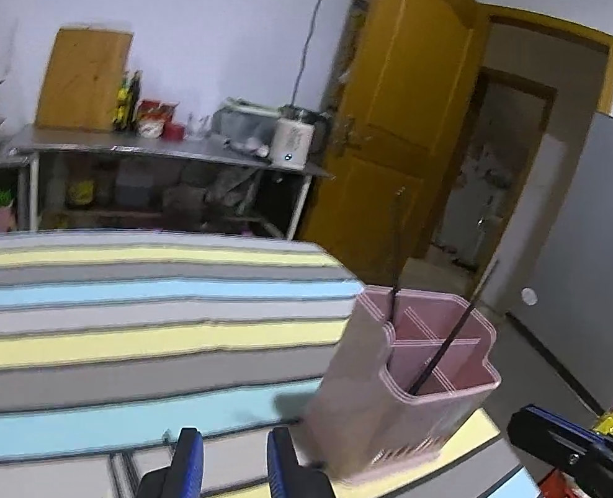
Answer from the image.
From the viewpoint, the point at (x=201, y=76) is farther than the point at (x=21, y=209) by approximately 0.570 metres.
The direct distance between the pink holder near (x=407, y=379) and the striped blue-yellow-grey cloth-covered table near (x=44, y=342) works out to 0.352 metres.
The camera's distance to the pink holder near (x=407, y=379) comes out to 0.307 metres.
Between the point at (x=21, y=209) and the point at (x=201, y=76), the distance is 0.955 metres.
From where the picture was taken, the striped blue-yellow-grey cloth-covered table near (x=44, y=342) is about 0.309 metres away.
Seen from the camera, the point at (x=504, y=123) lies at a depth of 3.306 metres.
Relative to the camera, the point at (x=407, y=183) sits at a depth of 1.981 metres.
